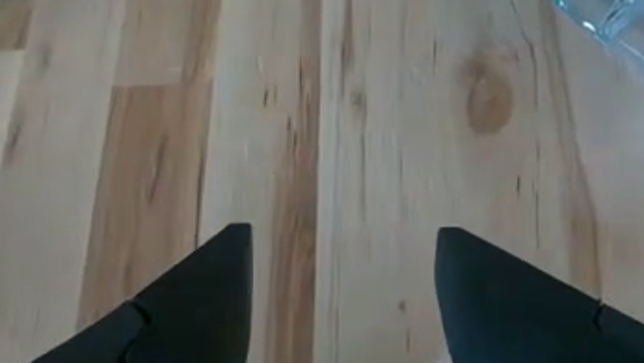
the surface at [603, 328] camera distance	0.070m
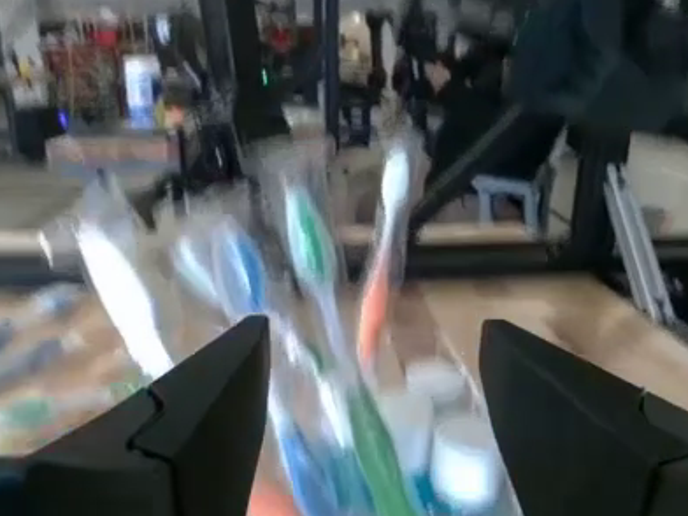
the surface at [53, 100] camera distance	4.162m
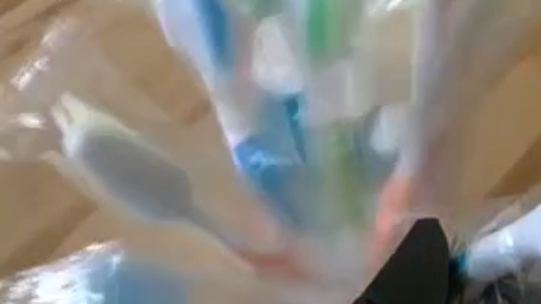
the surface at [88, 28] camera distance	0.308m
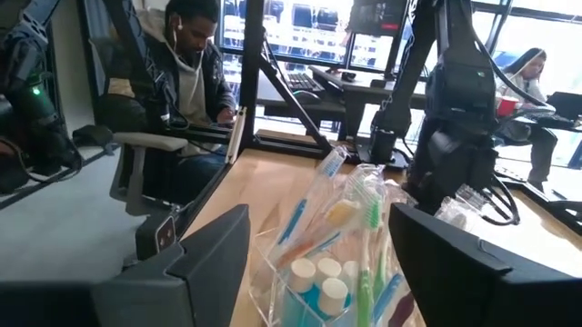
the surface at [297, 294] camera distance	0.248m
